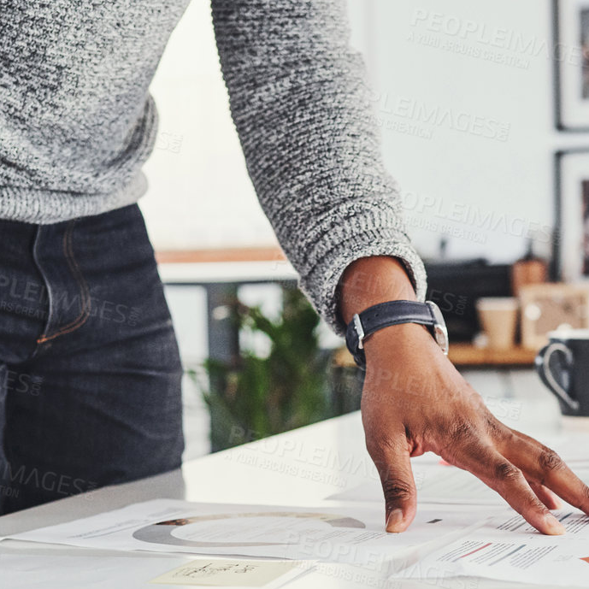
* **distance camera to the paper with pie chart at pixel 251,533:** 1056 mm
